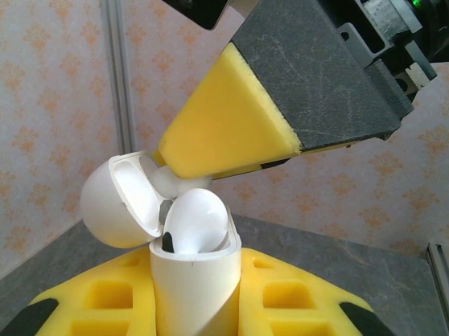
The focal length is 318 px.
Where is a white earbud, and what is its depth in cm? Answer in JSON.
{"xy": [199, 214], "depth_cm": 6.9}
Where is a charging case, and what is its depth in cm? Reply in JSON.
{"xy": [192, 281], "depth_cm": 6.2}
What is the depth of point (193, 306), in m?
0.063
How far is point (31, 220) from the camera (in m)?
0.653
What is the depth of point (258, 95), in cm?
8.1
